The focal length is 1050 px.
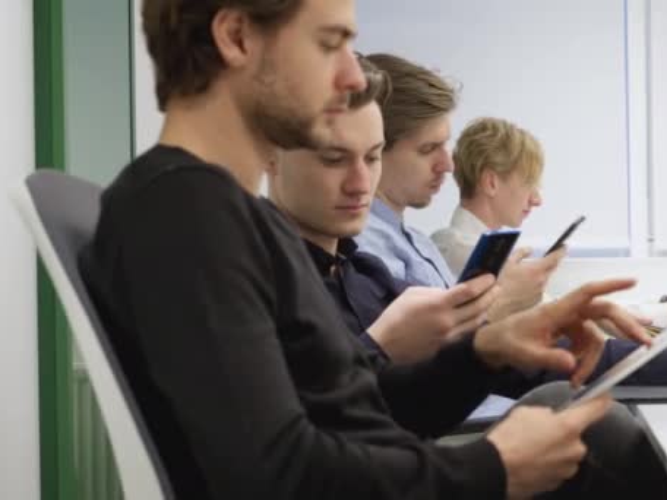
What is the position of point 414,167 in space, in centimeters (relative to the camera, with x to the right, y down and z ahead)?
(19, -19, 242)

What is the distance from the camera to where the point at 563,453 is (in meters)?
1.02

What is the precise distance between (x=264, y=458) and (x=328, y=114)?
444 millimetres

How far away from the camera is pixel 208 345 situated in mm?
858

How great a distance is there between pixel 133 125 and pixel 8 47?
1042 millimetres

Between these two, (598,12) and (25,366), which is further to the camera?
(598,12)

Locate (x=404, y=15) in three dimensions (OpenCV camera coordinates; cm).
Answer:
(28, -94, 420)

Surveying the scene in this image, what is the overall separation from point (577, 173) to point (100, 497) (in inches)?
94.6

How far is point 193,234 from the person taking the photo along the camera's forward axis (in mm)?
893

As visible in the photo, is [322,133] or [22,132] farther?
[22,132]

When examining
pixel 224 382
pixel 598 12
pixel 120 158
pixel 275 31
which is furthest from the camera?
pixel 598 12

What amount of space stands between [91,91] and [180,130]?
4.49 ft

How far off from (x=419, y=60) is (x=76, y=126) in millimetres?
2252

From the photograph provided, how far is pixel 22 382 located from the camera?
71.8 inches

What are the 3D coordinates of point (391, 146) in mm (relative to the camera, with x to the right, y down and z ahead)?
(134, -240, 2430)

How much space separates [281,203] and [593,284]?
26.6 inches

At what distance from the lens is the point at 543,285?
199cm

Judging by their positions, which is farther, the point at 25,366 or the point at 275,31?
the point at 25,366

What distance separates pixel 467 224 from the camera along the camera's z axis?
3.06m

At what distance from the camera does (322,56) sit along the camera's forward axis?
3.60ft

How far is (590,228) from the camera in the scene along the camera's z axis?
4158 mm

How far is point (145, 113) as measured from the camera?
2.90 metres

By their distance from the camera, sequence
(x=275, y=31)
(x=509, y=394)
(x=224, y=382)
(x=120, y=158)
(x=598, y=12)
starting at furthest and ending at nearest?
(x=598, y=12) > (x=120, y=158) > (x=509, y=394) > (x=275, y=31) > (x=224, y=382)
